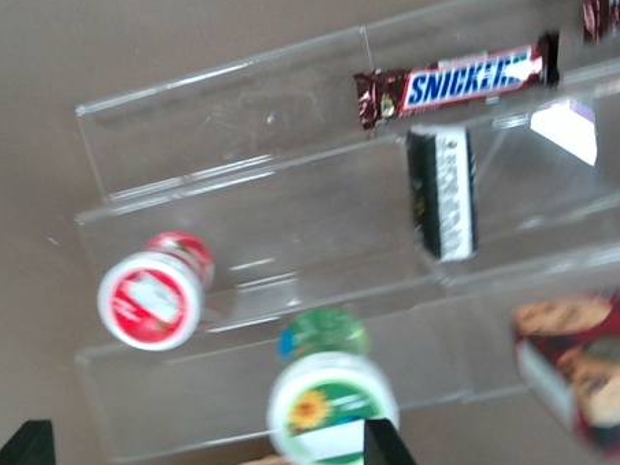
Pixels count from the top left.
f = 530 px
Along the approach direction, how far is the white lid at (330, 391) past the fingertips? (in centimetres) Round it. ~8 centimetres.
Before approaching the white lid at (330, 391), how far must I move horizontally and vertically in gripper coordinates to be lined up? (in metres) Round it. 0.05 metres right, then 0.02 metres down.
